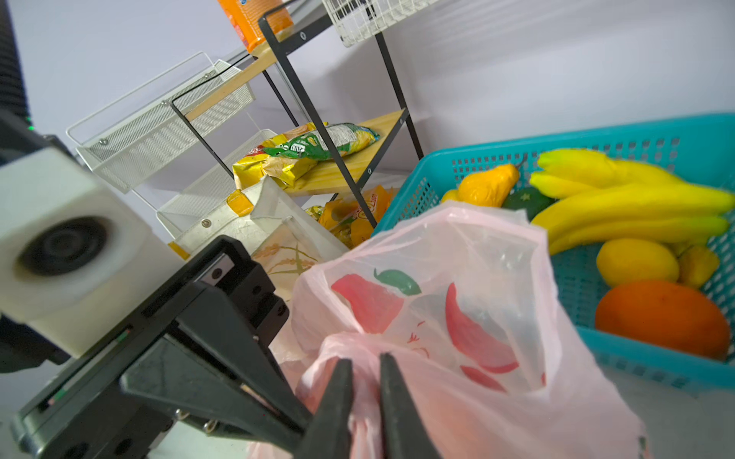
Is the orange toy fruit right of the gripper or left of it? Answer in a sentence. To line up with the orange toy fruit, the gripper must shift right.
Report the distance the orange toy fruit lies ahead of the fingertips along the gripper's heading. Answer in a sentence. The remaining forward travel before the fingers are even with the orange toy fruit is 9 cm.
